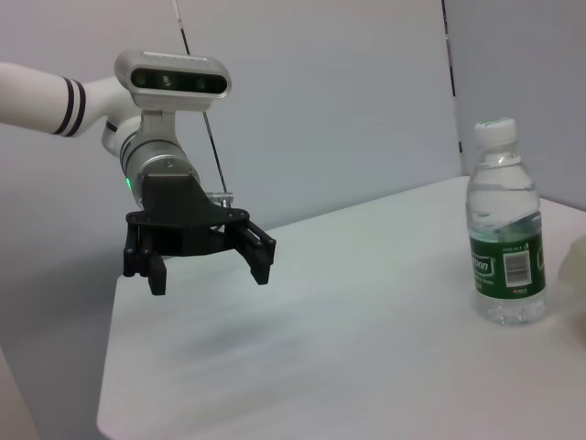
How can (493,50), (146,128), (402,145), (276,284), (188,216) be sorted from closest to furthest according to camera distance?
1. (188,216)
2. (146,128)
3. (276,284)
4. (493,50)
5. (402,145)

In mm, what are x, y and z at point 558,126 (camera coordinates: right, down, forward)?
(327, -119, 704)

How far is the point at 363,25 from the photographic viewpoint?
0.858m

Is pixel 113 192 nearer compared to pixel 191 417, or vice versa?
pixel 191 417

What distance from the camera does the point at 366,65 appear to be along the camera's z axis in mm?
876

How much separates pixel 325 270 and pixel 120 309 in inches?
10.43

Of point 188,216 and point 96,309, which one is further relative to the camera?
point 96,309

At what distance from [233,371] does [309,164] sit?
45.4cm

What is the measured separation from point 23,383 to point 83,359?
0.318ft

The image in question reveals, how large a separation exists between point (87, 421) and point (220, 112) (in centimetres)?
54.5

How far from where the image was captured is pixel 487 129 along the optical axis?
45.1cm

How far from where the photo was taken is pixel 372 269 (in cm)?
66.4

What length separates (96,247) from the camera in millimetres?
845

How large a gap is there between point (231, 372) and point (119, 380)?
0.115m

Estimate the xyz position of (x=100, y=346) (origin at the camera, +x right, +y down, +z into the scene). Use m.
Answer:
(-0.315, 0.199, 0.884)

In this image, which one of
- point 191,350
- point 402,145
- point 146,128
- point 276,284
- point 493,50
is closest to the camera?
point 146,128

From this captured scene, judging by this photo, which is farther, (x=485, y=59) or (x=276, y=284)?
(x=485, y=59)

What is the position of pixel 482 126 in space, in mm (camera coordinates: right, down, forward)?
(150, -78, 457)

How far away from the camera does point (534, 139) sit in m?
0.759

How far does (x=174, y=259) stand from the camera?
843 mm

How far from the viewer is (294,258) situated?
0.751 m

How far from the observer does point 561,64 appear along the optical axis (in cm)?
66.6

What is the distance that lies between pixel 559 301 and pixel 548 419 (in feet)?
0.550
